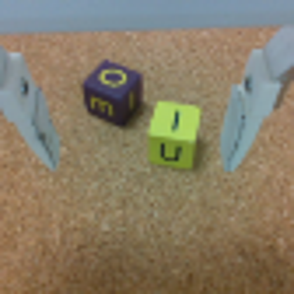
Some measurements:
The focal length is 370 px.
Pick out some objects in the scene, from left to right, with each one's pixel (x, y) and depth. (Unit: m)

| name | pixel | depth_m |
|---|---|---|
| purple letter cube | [113, 92] | 0.281 |
| yellow-green letter cube | [173, 124] | 0.267 |

